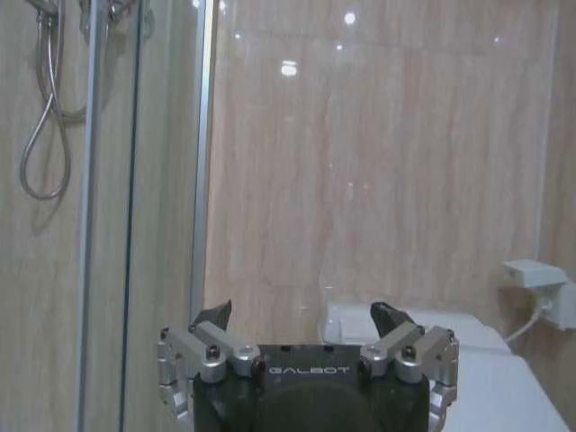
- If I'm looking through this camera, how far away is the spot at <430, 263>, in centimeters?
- That's 87.1 cm.
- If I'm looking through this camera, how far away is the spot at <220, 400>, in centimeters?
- That's 11.4 cm.
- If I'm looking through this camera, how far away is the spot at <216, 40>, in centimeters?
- That's 87.2 cm.
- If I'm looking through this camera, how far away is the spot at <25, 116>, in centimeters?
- That's 85.5 cm.
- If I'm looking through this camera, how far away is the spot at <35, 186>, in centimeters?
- That's 84.9 cm.
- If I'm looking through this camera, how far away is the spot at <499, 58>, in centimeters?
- That's 88.5 cm.
